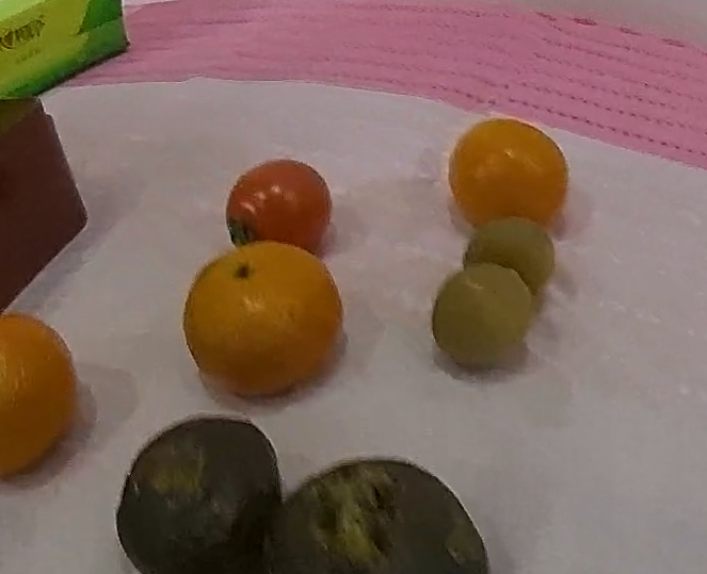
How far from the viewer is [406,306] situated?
177 mm

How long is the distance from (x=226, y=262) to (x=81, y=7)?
30.8 cm

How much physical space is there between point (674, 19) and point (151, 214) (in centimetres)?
29.7

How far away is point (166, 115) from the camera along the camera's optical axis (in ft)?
0.979

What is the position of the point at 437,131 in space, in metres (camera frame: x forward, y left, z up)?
(0.252, -0.031, 0.062)

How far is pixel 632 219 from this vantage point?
0.657 feet

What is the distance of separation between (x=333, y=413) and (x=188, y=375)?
0.139 ft

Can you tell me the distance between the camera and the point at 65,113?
1.088 feet

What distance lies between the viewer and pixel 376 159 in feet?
0.784

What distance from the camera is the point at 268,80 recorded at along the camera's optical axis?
312 millimetres

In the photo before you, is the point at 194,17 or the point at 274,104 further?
the point at 194,17

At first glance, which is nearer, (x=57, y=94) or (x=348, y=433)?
(x=348, y=433)

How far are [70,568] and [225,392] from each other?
0.057 m

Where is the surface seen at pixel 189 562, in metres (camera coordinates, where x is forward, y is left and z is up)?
(0.110, 0.032, -0.049)

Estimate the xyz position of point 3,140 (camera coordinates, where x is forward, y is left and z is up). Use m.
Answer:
(0.192, 0.115, 0.054)

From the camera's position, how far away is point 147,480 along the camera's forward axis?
12.0 centimetres

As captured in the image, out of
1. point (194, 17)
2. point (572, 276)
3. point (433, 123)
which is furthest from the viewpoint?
point (194, 17)

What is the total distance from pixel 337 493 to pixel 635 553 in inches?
2.46

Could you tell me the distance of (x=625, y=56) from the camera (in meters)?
0.308

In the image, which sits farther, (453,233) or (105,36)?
(105,36)

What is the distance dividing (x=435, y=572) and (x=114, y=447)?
0.091m

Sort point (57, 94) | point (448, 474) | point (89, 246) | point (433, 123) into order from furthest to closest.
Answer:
point (57, 94), point (433, 123), point (89, 246), point (448, 474)

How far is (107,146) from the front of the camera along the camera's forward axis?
0.284 metres
